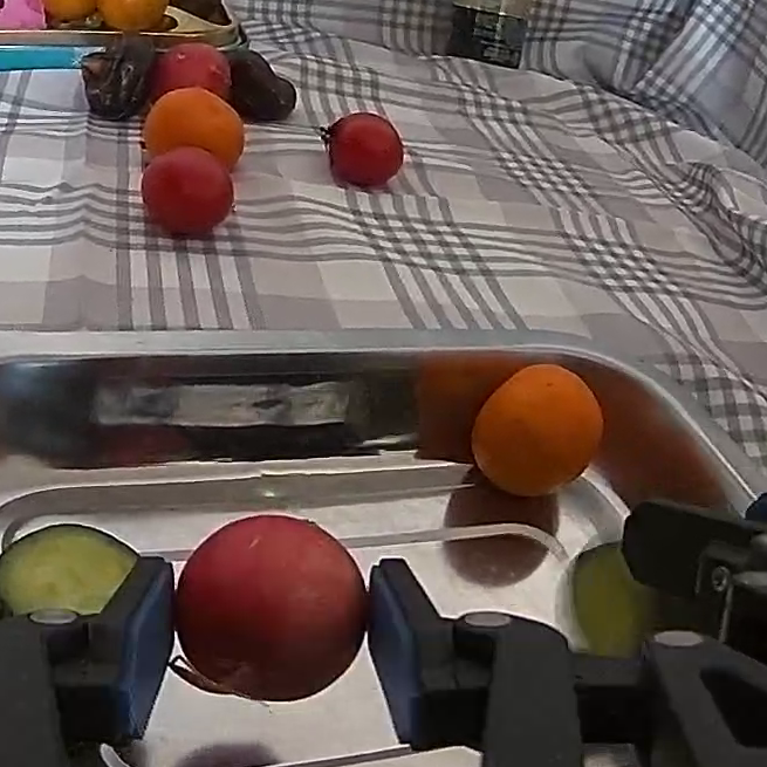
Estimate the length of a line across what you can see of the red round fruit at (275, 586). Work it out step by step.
Real size ≈ 3.2 cm
Endpoints: (253, 698), (289, 517)
Apparent size = √((289 - 253)² + (698 - 517)²) = 185 px
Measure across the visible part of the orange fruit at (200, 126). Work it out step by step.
Real size ≈ 4.3 cm
Endpoints: (144, 120), (243, 132)
Apparent size = √((243 - 144)² + (132 - 120)²) = 100 px
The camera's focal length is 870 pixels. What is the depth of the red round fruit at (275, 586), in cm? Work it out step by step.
Distance from the camera = focal length × real size / apparent size = 870 × 3.2 / 185 = 15.0 cm
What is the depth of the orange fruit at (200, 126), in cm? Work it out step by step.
Distance from the camera = focal length × real size / apparent size = 870 × 4.3 / 100 = 37.4 cm
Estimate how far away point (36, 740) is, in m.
0.074
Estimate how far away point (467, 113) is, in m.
0.506
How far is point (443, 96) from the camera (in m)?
0.509
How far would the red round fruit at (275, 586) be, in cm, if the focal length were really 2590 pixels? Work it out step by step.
Distance from the camera = focal length × real size / apparent size = 2590 × 3.2 / 185 = 44.8 cm
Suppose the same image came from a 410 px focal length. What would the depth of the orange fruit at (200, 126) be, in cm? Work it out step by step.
Distance from the camera = focal length × real size / apparent size = 410 × 4.3 / 100 = 17.6 cm
